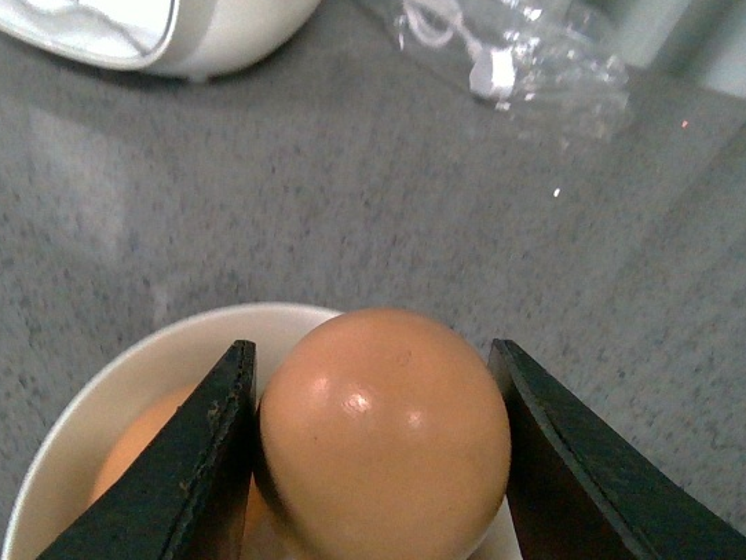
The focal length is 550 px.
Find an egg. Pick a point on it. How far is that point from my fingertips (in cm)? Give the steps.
Where the fingertips would meet: at (359, 360), depth: about 10.0 cm
Egg: at (387, 432), depth: about 7.5 cm
Ahead = object depth - fingertip depth = 7.5 - 10.0 = -2.5 cm
Right of the fingertips: about 0.2 cm
Down from the fingertips: about 0.4 cm
Straight-line distance = sqrt(ahead^2 + right^2 + down^2) = sqrt((-2.5)^2 + 0.2^2 + 0.4^2) = 2.5 cm
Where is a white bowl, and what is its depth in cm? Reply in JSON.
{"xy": [179, 354], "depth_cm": 14.6}
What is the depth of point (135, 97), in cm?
30.9
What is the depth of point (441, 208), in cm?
28.6
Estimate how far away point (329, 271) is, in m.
0.24
